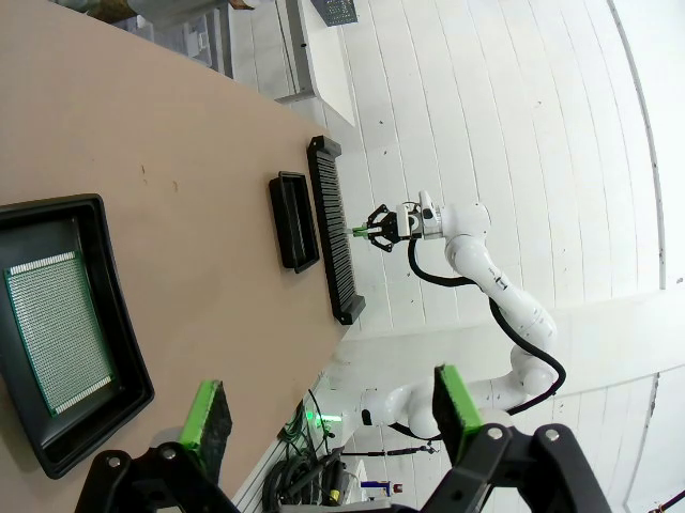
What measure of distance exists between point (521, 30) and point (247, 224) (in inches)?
77.97

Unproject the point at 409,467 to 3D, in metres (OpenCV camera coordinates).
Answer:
(0.462, 1.399, 2.346)

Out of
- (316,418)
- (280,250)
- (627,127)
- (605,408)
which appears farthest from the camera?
(605,408)

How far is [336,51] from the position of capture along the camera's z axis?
1.48 m

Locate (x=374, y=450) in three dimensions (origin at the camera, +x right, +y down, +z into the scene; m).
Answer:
(0.214, 1.229, 2.308)

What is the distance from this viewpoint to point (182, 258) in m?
0.43

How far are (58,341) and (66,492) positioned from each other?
125 mm

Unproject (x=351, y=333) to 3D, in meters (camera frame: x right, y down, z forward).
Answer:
(0.061, 0.429, 2.263)

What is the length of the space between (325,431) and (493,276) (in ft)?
2.14

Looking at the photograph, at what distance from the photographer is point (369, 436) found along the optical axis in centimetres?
230.8

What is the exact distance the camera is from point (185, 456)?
0.09 metres

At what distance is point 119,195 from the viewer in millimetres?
332

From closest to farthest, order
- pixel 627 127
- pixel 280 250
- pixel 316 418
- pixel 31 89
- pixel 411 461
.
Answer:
1. pixel 31 89
2. pixel 280 250
3. pixel 316 418
4. pixel 627 127
5. pixel 411 461

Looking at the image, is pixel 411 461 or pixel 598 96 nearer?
pixel 598 96

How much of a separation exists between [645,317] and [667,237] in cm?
49.2

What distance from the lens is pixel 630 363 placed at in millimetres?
1792

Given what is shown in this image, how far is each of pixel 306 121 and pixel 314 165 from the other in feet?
0.45

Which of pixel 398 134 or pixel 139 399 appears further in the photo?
pixel 398 134

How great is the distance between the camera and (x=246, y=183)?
600 mm

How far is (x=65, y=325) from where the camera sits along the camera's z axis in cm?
25.5

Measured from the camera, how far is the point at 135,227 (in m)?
0.35

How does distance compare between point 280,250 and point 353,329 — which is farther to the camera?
point 353,329

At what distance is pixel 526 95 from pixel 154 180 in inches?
78.27
